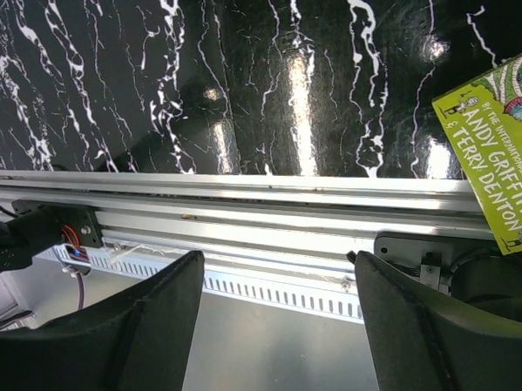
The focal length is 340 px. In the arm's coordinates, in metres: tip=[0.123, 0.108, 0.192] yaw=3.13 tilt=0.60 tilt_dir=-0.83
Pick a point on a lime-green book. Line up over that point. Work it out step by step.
Lime-green book: at (498, 119)
Going straight down, the gripper lands at: (369, 151)
Gap right in the picture ≈ 0.090 m
Gap up in the picture ≈ 0.038 m
Picture right, in the arm's axes = (cos(yaw), sin(yaw)) = (cos(3.13), sin(3.13)) = (-1.000, 0.012)
Picture up, in the arm's axes = (-sin(yaw), cos(yaw)) = (-0.012, -1.000)
Move = gap right × picture right + gap up × picture up = 0.090 × (-1.000, 0.012) + 0.038 × (-0.012, -1.000) = (-0.090, -0.037) m
New position = tip + move = (0.123, 0.108) + (-0.090, -0.037) = (0.033, 0.071) m
Distance to move = √((-0.090)² + (-0.037)²) = 0.097 m
Lined up before moving (within 0.02 m)? 0.097 ≥ 0.02, so no
